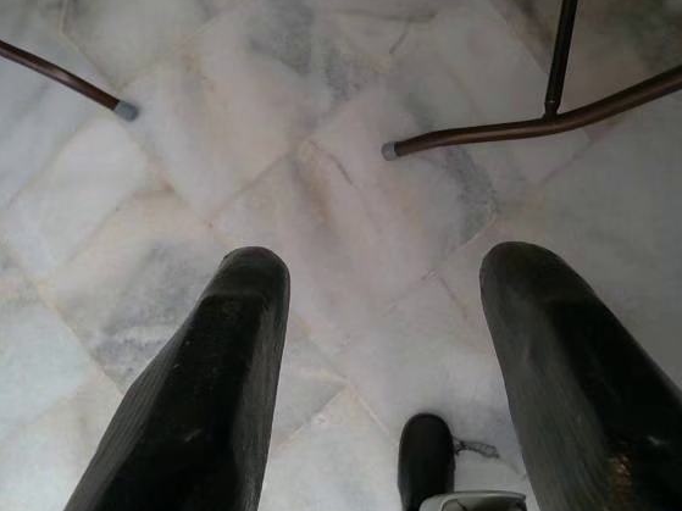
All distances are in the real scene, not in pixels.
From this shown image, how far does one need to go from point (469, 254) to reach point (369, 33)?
0.385m

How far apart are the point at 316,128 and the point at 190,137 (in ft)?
0.640

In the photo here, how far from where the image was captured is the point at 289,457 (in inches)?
25.90

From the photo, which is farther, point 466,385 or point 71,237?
point 71,237

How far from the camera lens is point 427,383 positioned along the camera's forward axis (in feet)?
2.156

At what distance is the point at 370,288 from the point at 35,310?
493 mm

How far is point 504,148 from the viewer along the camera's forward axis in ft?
2.342

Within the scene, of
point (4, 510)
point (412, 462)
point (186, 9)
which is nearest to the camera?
point (412, 462)

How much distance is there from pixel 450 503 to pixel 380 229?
16.00 inches

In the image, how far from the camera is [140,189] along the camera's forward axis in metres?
0.758

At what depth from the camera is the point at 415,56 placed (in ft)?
2.496

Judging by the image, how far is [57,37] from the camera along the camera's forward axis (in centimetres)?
84.4

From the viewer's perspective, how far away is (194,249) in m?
0.729

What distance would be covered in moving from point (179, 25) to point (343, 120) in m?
0.331

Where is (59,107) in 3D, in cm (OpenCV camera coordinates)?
(-45.5, -23.9, 80.8)

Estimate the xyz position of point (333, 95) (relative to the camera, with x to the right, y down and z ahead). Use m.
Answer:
(-0.011, -0.245, 0.758)

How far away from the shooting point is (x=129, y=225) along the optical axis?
29.47 inches

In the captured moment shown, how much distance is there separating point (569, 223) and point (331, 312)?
0.353 m

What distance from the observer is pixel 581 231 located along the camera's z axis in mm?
679

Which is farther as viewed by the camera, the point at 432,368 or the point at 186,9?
the point at 186,9

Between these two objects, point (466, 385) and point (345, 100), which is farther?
point (345, 100)

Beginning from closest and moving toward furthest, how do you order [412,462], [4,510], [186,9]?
[412,462] → [4,510] → [186,9]

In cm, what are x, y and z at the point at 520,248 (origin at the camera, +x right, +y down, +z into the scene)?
(3.6, -0.1, 10.0)
